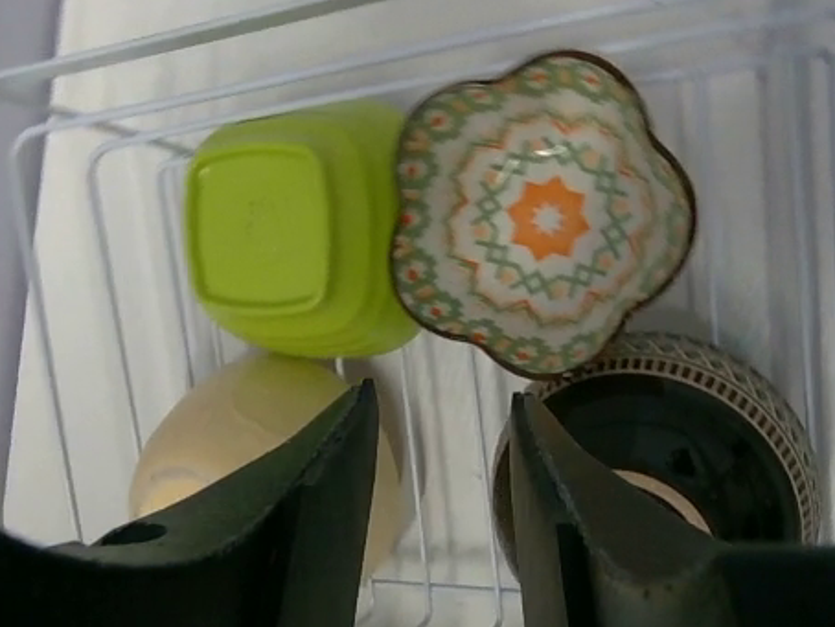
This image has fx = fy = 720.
**For a robot that picked up the lime-green bowl at pixel <287, 227>, which way would it carry it to reach the scalloped patterned bowl at pixel <541, 214>, left or right in the frame?**
Right

**Based on the image, should the gripper go right or left to steer clear of the tan-orange bowl at pixel <238, 438>?**
Right

**Relative to the dark brown bowl at pixel <677, 447>, is the scalloped patterned bowl at pixel <541, 214> up or down in the image?**
Up

